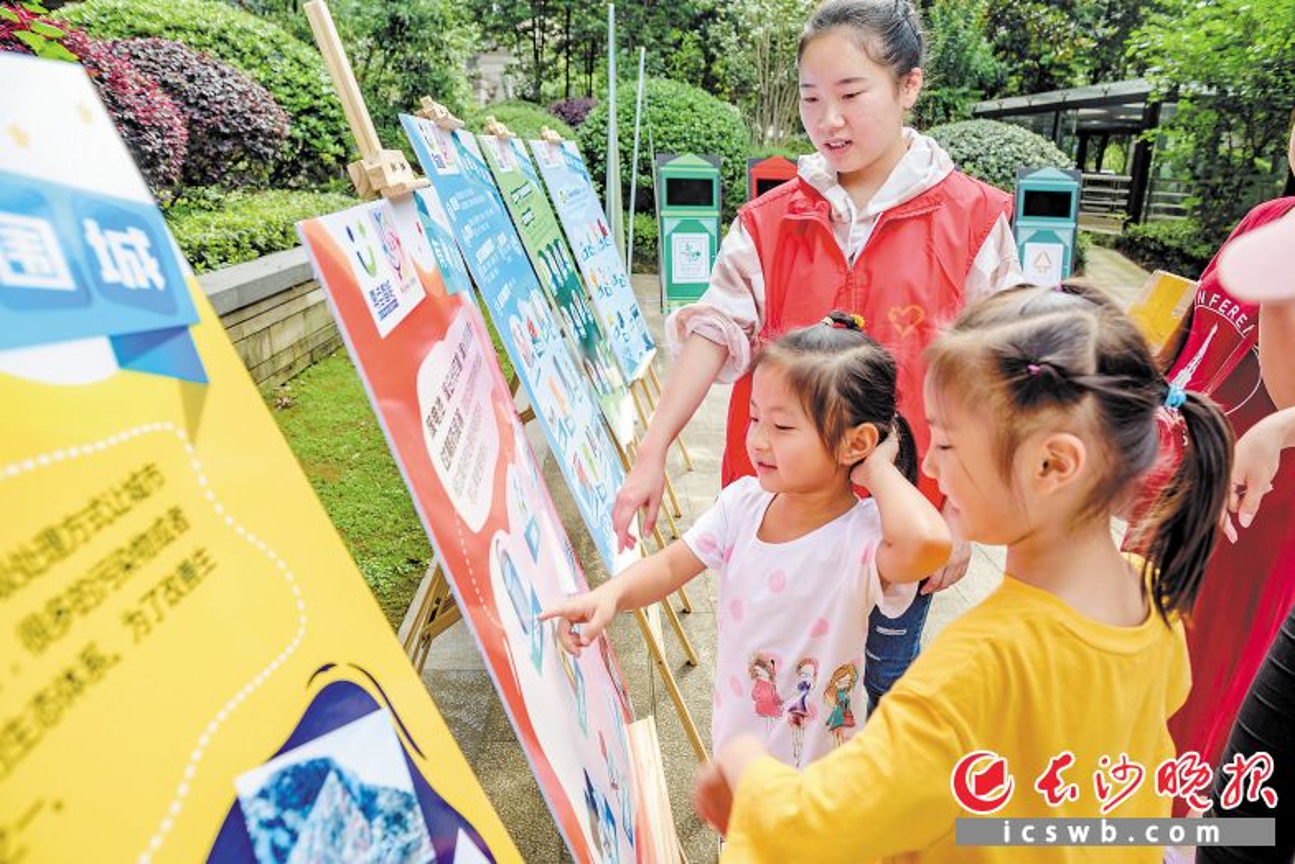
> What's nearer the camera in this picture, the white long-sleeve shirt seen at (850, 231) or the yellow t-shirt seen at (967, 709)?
the yellow t-shirt
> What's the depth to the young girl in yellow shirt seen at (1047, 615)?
108.4cm
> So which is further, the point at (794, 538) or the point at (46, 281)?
the point at (794, 538)
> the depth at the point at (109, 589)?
81.7cm
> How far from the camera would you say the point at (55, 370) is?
82.2cm
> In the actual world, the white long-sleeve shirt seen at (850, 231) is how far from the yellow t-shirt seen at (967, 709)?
89.6cm
